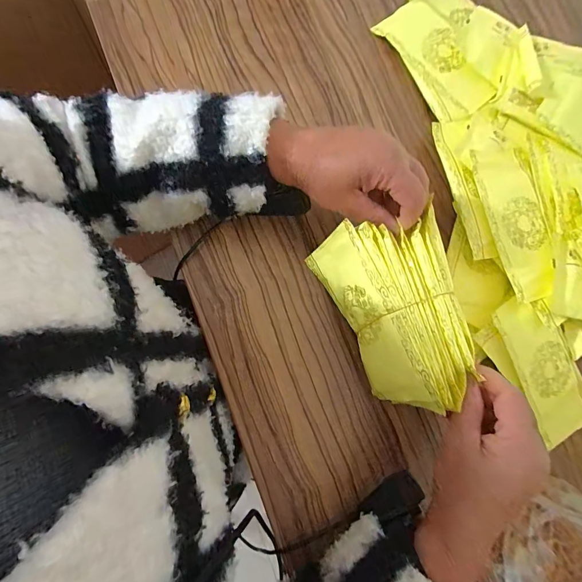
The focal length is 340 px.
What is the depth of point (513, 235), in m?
0.363
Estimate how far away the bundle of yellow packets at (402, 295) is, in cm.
32.4
